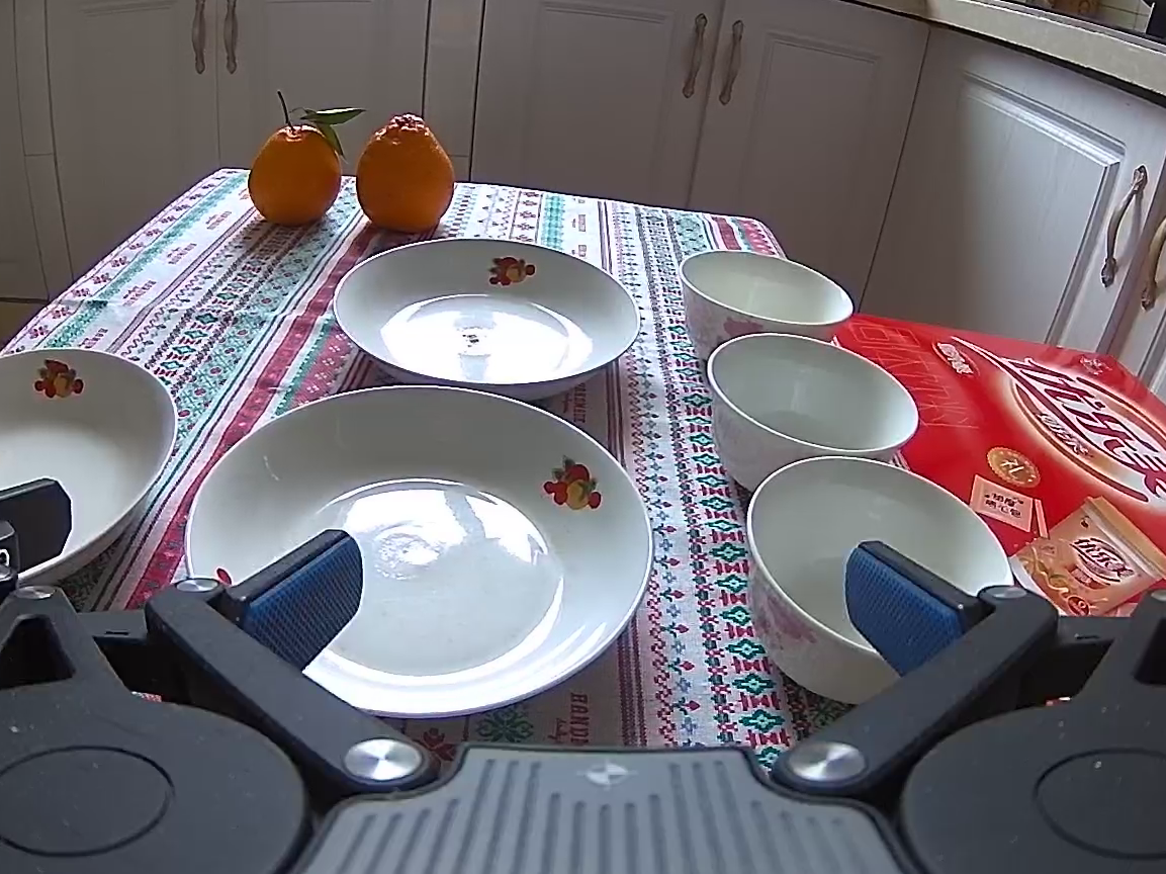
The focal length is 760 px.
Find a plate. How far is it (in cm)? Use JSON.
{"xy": [517, 320], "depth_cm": 48.9}
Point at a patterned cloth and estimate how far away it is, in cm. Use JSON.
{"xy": [213, 297], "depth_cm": 46.9}
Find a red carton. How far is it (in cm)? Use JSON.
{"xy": [1100, 494], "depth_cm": 43.0}
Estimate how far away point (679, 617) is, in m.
0.298
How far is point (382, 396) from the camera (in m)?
0.350
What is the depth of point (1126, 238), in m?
0.697
